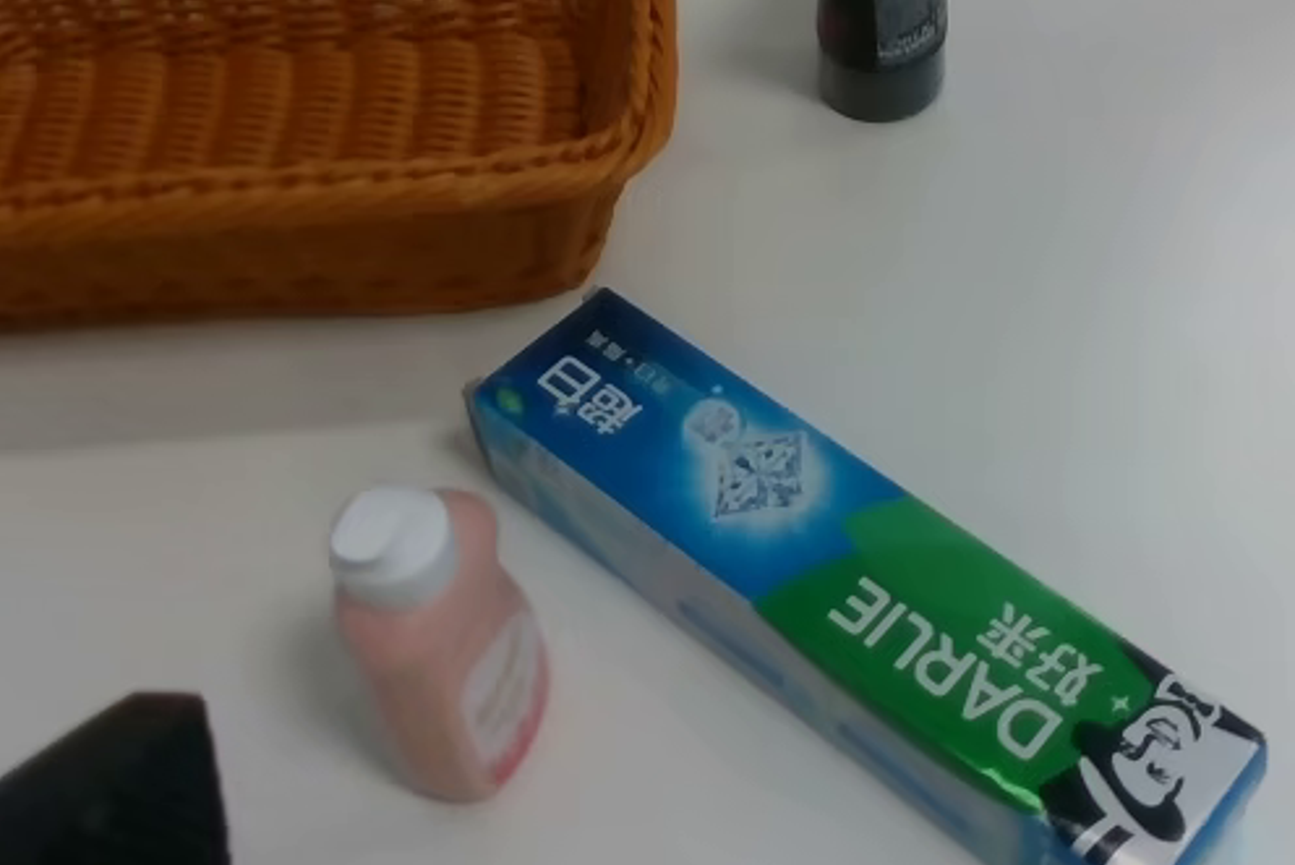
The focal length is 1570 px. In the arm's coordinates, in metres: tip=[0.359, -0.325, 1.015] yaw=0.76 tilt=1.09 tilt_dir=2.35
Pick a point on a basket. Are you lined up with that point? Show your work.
Basket: at (309, 226)
Going straight down, the gripper lands: below the picture
Offset right in the picture ≈ -0.161 m
Offset up in the picture ≈ 0.286 m
Picture right, in the arm's axes = (cos(yaw), sin(yaw)) = (cos(0.76), sin(0.76)) = (0.725, 0.689)
Picture up, in the arm's axes = (-sin(yaw), cos(yaw)) = (-0.689, 0.725)
Move = offset right × picture right + offset up × picture up = -0.161 × (0.725, 0.689) + 0.286 × (-0.689, 0.725) = (-0.314, 0.096) m
Goal = tip + move = (0.359, -0.325) + (-0.314, 0.096) = (0.045, -0.229) m
Length of the move = √((-0.314)² + 0.096²) = 0.328 m
Lined up (within 0.02 m)? 0.328 ≥ 0.02, so no
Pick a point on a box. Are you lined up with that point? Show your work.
Box: at (873, 620)
Going straight down, the gripper lands: below the picture
Offset right in the picture ≈ 0.001 m
Offset up in the picture ≈ 0.170 m
Picture right, in the arm's axes = (cos(yaw), sin(yaw)) = (cos(0.76), sin(0.76)) = (0.725, 0.689)
Picture up, in the arm's axes = (-sin(yaw), cos(yaw)) = (-0.689, 0.725)
Move = offset right × picture right + offset up × picture up = 0.001 × (0.725, 0.689) + 0.170 × (-0.689, 0.725) = (-0.116, 0.124) m
Goal = tip + move = (0.359, -0.325) + (-0.116, 0.124) = (0.243, -0.201) m
Length of the move = √((-0.116)² + 0.124²) = 0.170 m
Lined up (within 0.02 m)? 0.170 ≥ 0.02, so no
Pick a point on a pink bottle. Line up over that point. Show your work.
Pink bottle: at (439, 641)
Going straight down, the gripper lands: below the picture
Offset right in the picture ≈ -0.101 m
Offset up in the picture ≈ 0.143 m
Picture right, in the arm's axes = (cos(yaw), sin(yaw)) = (cos(0.76), sin(0.76)) = (0.725, 0.689)
Picture up, in the arm's axes = (-sin(yaw), cos(yaw)) = (-0.689, 0.725)
Move = offset right × picture right + offset up × picture up = -0.101 × (0.725, 0.689) + 0.143 × (-0.689, 0.725) = (-0.172, 0.034) m
Goal = tip + move = (0.359, -0.325) + (-0.172, 0.034) = (0.187, -0.291) m
Length of the move = √((-0.172)² + 0.034²) = 0.175 m
Lined up already (within 0.02 m)? 0.175 ≥ 0.02, so no
